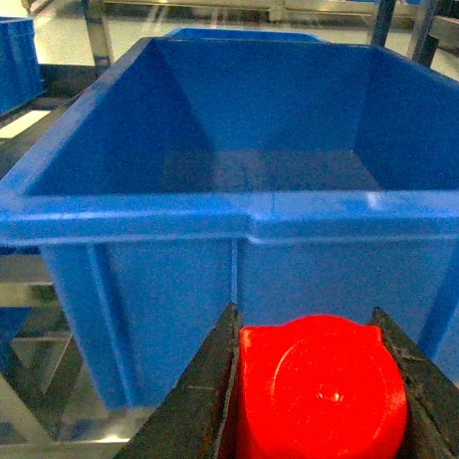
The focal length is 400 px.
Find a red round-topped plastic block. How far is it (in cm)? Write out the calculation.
Location: (320, 393)
Endpoints: (241, 387), (404, 387)
Apparent size = 404 - 241 = 163 px
Real size ≈ 2.9 cm
Distance = focal length × real size / apparent size = 400 × 2.9 / 163 = 7.1 cm
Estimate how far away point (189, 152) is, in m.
0.641
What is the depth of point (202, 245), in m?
0.193
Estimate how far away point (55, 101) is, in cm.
96.7
